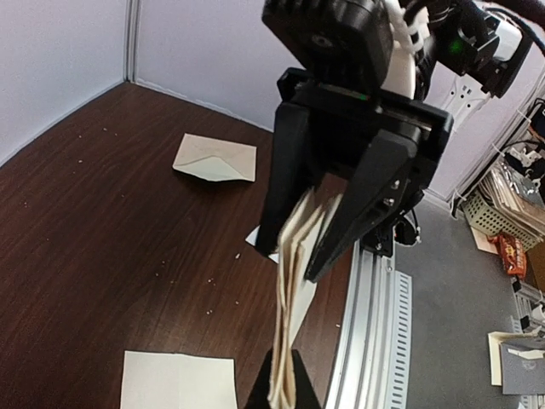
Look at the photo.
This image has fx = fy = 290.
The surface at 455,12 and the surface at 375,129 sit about 5 inches from each other.
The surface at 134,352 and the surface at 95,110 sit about 22 inches from each other.
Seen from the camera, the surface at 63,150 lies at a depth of 18 inches.
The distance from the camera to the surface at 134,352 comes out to 11 inches.
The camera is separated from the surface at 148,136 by 22 inches.
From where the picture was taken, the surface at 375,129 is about 5 inches away.
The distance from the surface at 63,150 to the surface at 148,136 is 7 inches.
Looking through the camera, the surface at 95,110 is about 22 inches away.
